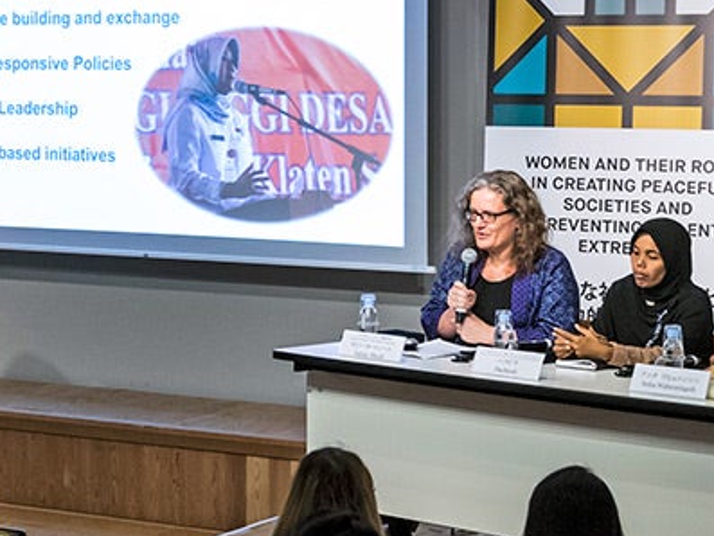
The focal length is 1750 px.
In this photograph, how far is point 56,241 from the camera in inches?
292

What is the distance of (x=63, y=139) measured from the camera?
7.34 metres

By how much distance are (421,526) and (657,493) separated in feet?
4.23

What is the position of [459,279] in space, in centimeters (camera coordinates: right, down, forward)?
(32, 4, 540)

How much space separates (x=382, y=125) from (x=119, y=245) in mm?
1316

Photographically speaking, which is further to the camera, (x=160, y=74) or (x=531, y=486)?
(x=160, y=74)

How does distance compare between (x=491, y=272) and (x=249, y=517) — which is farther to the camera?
(x=249, y=517)

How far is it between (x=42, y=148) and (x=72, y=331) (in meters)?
0.81

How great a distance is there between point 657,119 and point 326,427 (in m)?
1.70

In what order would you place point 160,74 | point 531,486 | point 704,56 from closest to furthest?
point 531,486 → point 704,56 → point 160,74

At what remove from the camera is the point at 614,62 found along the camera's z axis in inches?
243

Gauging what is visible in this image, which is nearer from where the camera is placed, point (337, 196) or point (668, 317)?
point (668, 317)

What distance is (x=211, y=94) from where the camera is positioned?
278 inches

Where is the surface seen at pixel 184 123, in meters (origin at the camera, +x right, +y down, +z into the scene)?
(-0.70, -0.59, 7.12)

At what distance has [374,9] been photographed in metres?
6.66

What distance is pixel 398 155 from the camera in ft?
21.9

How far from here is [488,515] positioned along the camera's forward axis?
15.9 ft

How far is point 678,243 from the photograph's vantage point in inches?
193

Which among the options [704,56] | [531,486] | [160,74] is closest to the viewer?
[531,486]

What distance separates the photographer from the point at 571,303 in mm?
5227

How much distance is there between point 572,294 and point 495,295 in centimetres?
24

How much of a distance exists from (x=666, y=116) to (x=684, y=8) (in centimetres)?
38

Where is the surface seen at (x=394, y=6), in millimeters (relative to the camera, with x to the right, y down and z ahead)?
(143, -989, 6617)
